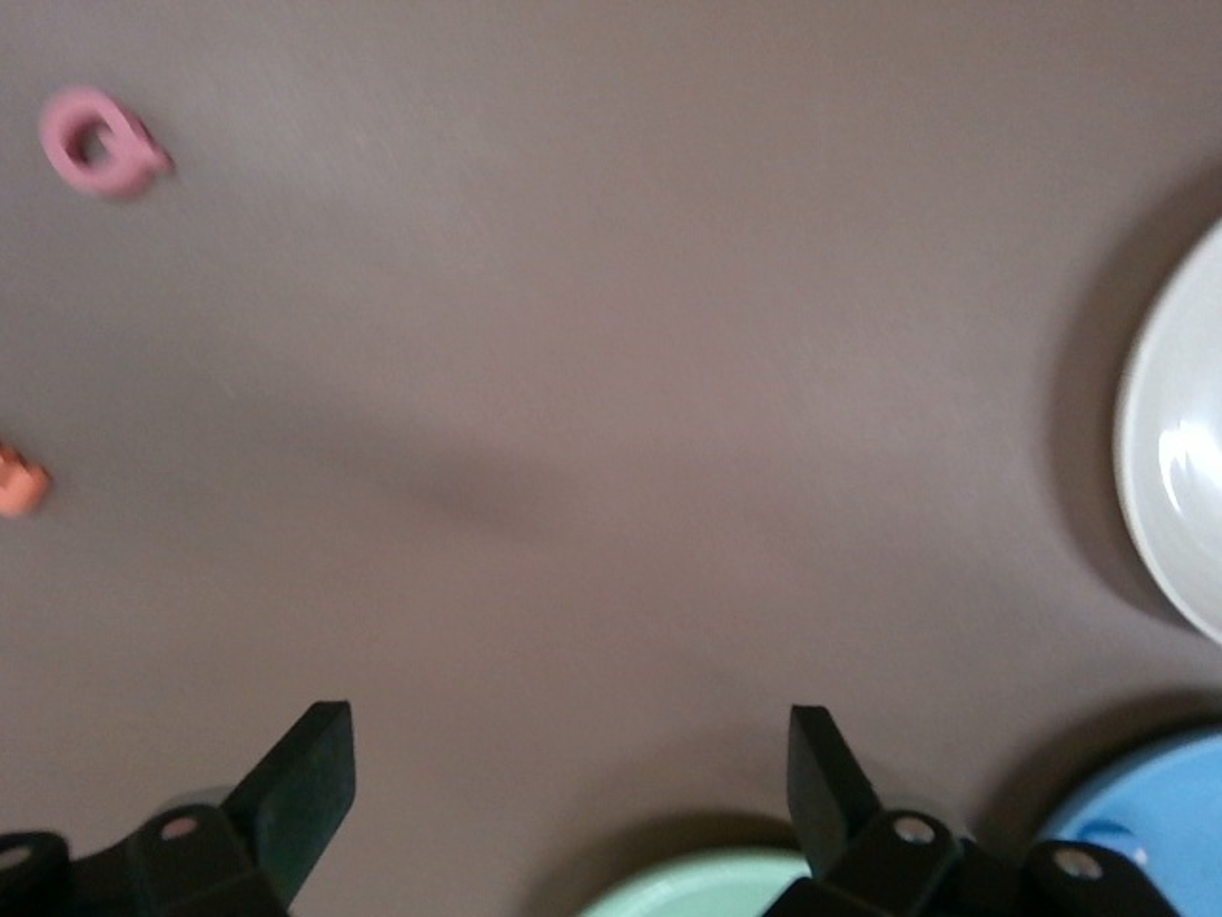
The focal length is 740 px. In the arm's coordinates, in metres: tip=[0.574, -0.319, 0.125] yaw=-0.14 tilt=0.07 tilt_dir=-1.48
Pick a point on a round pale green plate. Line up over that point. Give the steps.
Round pale green plate: pixel (718, 883)
Going straight down, the gripper lands at: (586, 572)
Error right in the picture ≈ 0.054 m
Error up in the picture ≈ -0.137 m
Picture right, in the arm's axes = (cos(yaw), sin(yaw)) = (cos(-0.14), sin(-0.14)) = (0.990, -0.140)
Picture up, in the arm's axes = (-sin(yaw), cos(yaw)) = (0.140, 0.990)
Move = error right * picture right + error up * picture up = 0.054 * (0.990, -0.140) + (-0.137) * (0.140, 0.990) = (0.034, -0.143) m
Goal = tip + move = (0.574, -0.319) + (0.034, -0.143) = (0.608, -0.462) m
Distance to move = sqrt(0.034^2 + (-0.143)^2) = 0.147 m
Lined up already (within 0.02 m)? 0.147 >= 0.02, so no
